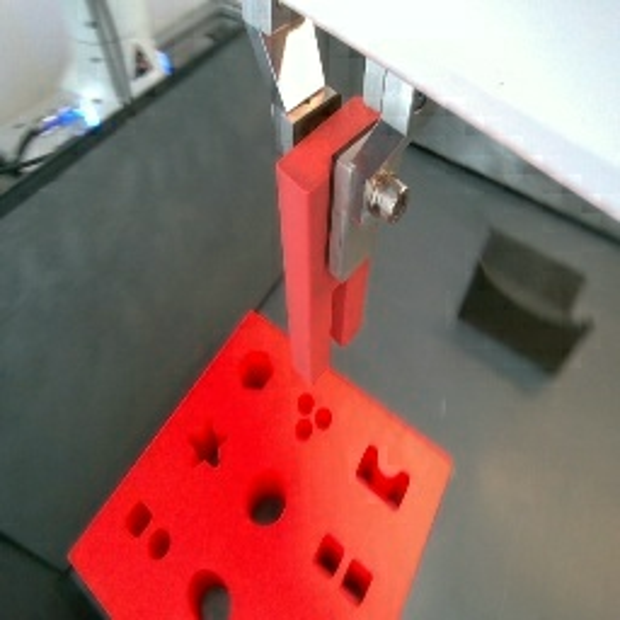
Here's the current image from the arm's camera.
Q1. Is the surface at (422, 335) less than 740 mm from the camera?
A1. Yes.

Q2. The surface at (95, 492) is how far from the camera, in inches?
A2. Looks like 13.9 in.

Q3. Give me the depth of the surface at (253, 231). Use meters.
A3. About 0.474 m from the camera.

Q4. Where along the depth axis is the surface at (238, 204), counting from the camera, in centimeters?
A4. About 46.2 cm.

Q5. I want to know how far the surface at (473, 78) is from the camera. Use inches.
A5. The depth is 2.8 in.

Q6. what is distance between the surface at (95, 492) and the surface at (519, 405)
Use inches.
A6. The distance is about 17.4 in.

